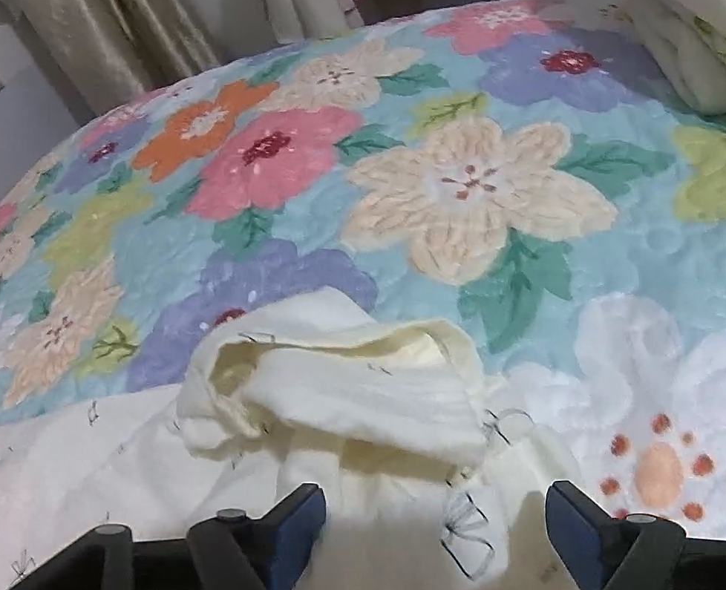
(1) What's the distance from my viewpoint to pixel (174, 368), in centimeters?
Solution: Close to 30.9 cm.
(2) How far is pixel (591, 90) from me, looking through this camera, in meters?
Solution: I'd estimate 0.358 m.
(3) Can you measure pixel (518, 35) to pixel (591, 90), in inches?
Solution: About 6.0 in.
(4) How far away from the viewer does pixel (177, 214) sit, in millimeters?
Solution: About 449 mm.
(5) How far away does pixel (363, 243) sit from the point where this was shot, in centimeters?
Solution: Close to 30.9 cm.
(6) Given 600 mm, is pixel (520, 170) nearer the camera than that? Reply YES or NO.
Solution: YES
